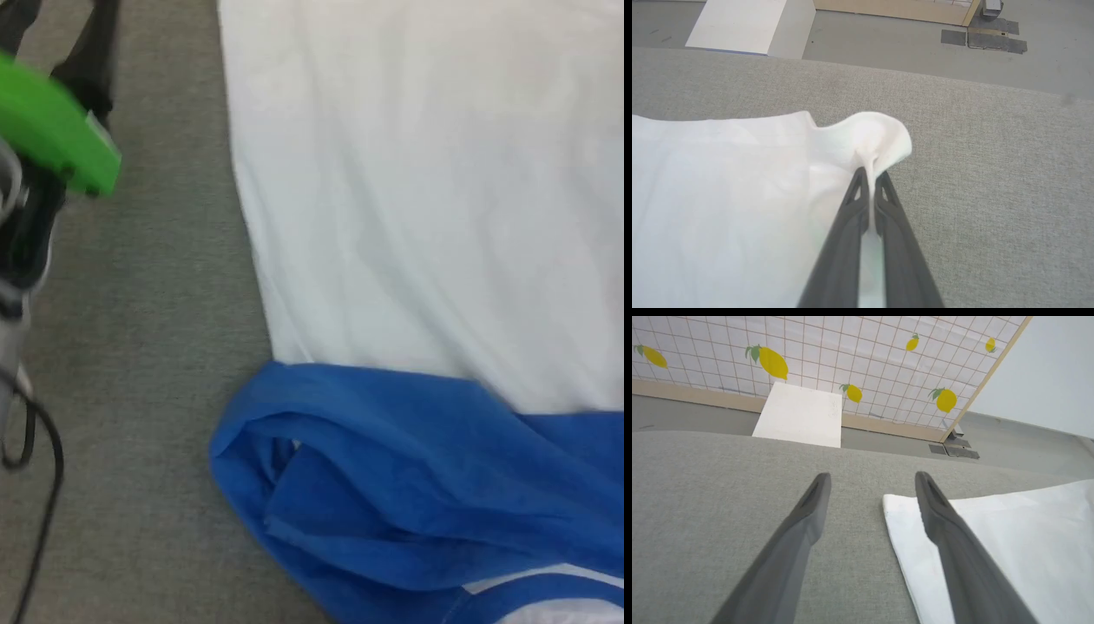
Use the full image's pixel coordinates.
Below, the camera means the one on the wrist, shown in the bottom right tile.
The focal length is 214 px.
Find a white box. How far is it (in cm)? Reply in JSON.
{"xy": [800, 415], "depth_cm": 62.3}
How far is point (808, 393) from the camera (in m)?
0.701
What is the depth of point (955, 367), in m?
0.684
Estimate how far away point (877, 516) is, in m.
0.222
